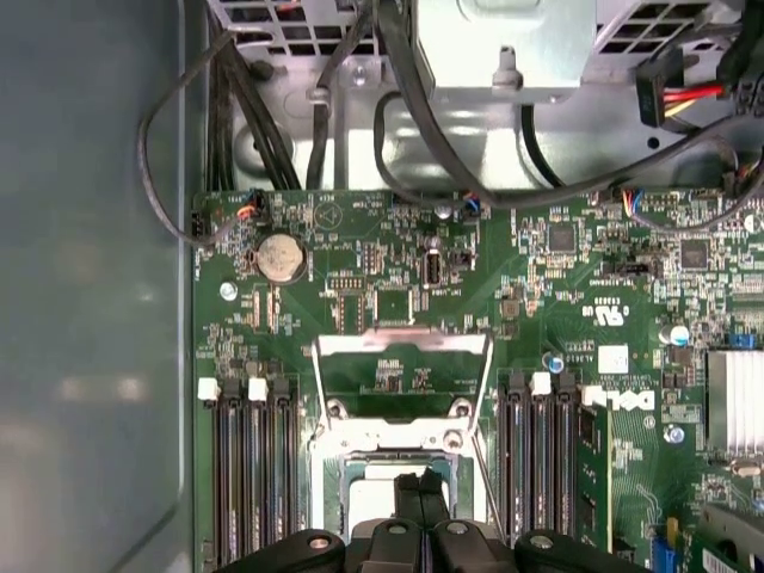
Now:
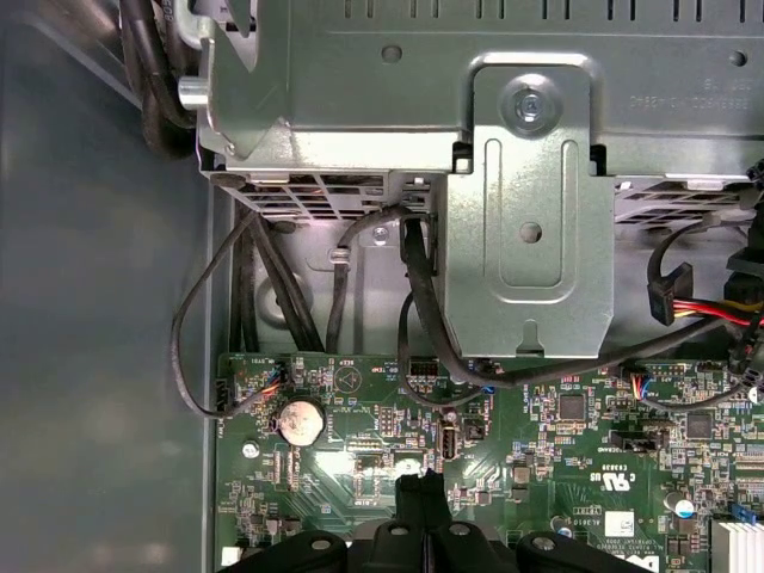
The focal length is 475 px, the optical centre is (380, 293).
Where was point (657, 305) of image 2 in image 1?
[646, 98]
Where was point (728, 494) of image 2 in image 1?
[725, 327]
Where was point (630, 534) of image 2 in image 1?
[625, 369]
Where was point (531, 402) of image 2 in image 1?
[520, 235]
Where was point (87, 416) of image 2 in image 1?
[36, 144]
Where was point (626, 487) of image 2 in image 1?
[619, 321]
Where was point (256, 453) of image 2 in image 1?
[234, 294]
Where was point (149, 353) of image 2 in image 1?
[112, 136]
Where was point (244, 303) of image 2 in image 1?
[221, 150]
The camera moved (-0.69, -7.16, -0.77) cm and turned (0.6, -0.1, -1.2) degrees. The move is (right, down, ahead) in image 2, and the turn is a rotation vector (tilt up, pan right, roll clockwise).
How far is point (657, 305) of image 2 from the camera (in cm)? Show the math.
Match in image 1: (646, 98)
Lens distortion: small
With the camera's turn undone = (646, 98) rotated by (-0.6, 0.1, 1.2) degrees = (650, 109)
Disparity in y = 109 - 305 = -196 px
Pixels from centre = 109 - 293 = -184 px
Depth = (focal length · move down - pixels from centre · move ahead) / disparity = (475 · (-7.16) - (-184) · (-0.77)) / (-196) = (-3401 - 141.68) / (-196) = -3542.68 / (-196) = 18.1 cm
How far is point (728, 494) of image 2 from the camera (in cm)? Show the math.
Match in image 1: (725, 327)
Lens distortion: small
With the camera's turn undone = (725, 327) rotated by (-0.6, 0.1, 1.2) degrees = (726, 339)
Disparity in y = 339 - 494 = -155 px
Pixels from centre = 339 - 293 = 46 px
Depth = (focal length · move down - pixels from centre · move ahead) / disparity = (475 · (-7.16) - 46 · (-0.77)) / (-155) = (-3401 - (-35.42)) / (-155) = -3365.58 / (-155) = 21.7 cm
